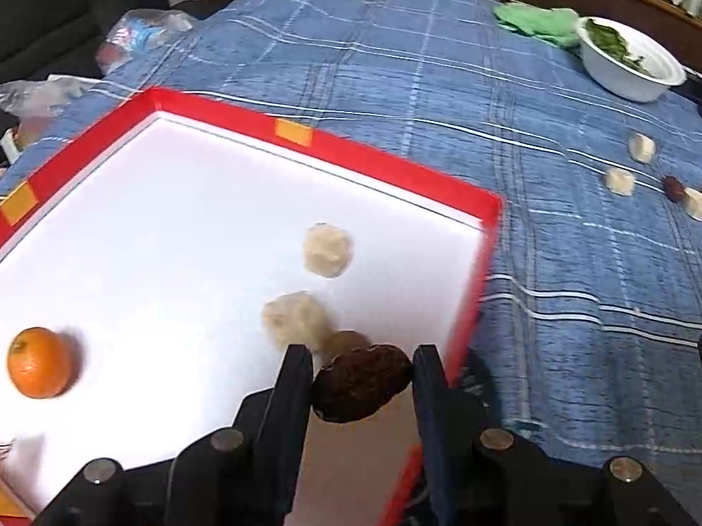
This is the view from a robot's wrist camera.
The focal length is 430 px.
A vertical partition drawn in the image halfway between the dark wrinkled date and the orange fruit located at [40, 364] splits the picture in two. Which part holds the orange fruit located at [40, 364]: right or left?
Left
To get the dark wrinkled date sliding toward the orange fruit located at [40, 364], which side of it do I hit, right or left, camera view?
Right
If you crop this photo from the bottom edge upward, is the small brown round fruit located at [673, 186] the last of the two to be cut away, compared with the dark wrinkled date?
Yes
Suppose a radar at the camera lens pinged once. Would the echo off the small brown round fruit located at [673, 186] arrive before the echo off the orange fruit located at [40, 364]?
No
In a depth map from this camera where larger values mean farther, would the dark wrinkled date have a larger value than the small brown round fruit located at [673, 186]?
No
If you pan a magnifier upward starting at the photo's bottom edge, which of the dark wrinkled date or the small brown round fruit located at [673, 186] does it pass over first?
The dark wrinkled date
